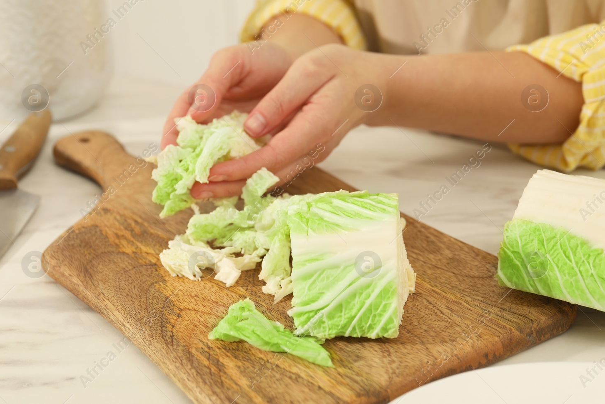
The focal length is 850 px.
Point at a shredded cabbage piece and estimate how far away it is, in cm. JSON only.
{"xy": [267, 334], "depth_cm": 58.0}
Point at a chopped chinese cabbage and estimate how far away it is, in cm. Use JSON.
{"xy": [348, 265], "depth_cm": 59.6}
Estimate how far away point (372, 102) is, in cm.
77.9
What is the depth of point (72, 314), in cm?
63.9
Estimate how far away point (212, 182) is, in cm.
72.0
